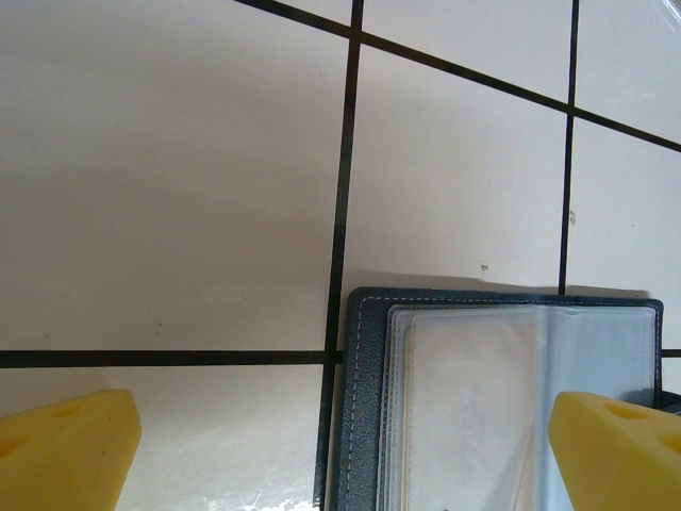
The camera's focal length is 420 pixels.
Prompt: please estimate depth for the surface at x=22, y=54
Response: 9.5 cm.

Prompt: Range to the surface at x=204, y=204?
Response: 11.2 cm.

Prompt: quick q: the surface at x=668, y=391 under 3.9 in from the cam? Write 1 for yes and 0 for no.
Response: 0

